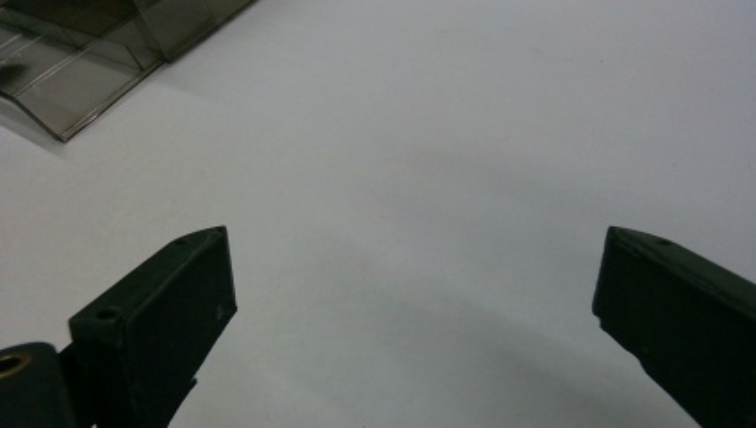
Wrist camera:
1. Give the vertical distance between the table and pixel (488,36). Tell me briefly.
Its height is 0.0 centimeters.
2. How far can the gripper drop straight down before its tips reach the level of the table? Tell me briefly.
The tips are 3.6 centimeters up.
